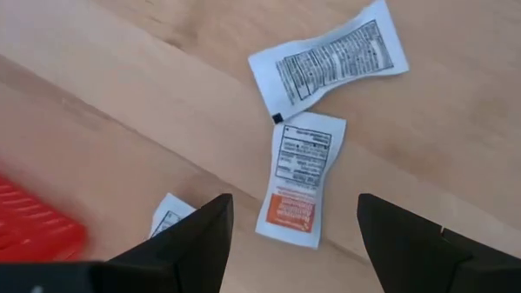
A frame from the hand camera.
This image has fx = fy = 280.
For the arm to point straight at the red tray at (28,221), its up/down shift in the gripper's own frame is 1.8 cm down.
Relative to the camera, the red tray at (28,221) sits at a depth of 13.3 cm.
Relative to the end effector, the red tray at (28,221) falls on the left.
